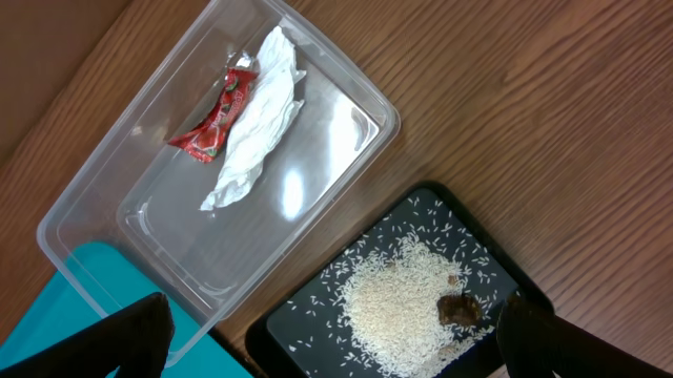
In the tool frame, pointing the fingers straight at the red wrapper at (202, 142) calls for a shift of 15 centimetres left and 4 centimetres down.
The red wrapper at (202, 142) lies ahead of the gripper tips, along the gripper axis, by 29 centimetres.
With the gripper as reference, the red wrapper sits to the left.
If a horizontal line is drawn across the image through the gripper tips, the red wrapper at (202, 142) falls above it.
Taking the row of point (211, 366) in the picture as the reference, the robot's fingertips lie above it.
